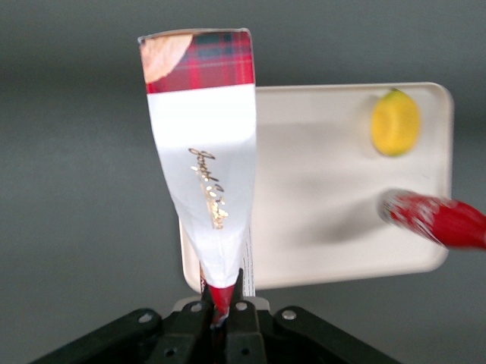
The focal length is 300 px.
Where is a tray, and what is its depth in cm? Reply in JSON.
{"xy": [320, 231], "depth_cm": 41.2}
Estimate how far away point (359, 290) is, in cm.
43.1
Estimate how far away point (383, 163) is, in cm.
41.1
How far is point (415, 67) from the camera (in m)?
0.401
